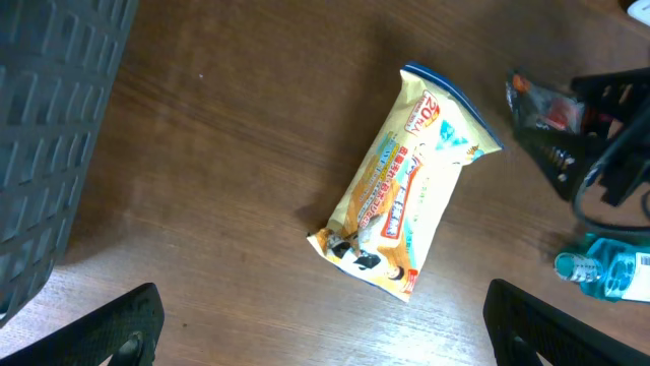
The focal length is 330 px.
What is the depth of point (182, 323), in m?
0.337
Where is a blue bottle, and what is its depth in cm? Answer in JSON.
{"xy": [610, 270], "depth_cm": 36.7}
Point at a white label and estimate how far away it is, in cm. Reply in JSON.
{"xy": [635, 290], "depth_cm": 36.9}
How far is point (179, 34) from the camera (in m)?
0.295
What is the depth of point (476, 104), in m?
0.353
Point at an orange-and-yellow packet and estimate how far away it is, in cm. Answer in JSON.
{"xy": [434, 136], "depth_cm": 30.6}
